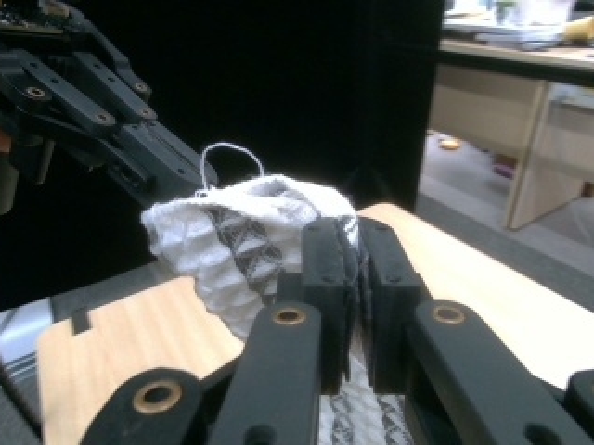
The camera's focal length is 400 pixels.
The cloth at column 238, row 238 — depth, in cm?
10.7
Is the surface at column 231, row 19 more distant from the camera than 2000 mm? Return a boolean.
false
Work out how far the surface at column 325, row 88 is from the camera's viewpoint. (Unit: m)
1.414
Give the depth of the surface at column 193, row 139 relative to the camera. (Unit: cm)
125.4
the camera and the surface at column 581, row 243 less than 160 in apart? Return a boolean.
true
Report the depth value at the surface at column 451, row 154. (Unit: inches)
99.1
